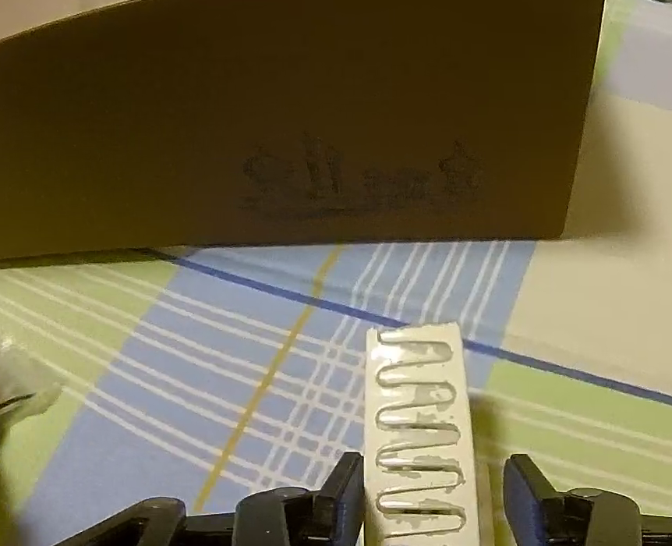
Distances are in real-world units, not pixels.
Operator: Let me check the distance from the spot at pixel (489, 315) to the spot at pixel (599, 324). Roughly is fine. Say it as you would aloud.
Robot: Forty-two millimetres
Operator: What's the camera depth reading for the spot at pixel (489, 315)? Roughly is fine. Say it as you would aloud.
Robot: Two hundred twelve millimetres
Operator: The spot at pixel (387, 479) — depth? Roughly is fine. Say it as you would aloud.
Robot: One hundred twenty-five millimetres
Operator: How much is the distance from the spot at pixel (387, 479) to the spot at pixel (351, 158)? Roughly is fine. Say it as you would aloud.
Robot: One hundred twenty millimetres
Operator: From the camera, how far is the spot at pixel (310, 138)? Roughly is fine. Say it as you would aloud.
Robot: Two hundred two millimetres
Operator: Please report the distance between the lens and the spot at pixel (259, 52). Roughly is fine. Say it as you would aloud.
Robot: One hundred seventy-five millimetres
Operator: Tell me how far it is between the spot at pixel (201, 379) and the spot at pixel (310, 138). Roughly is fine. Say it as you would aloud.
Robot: Ninety-nine millimetres
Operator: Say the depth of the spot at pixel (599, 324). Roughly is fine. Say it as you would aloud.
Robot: One hundred ninety-nine millimetres
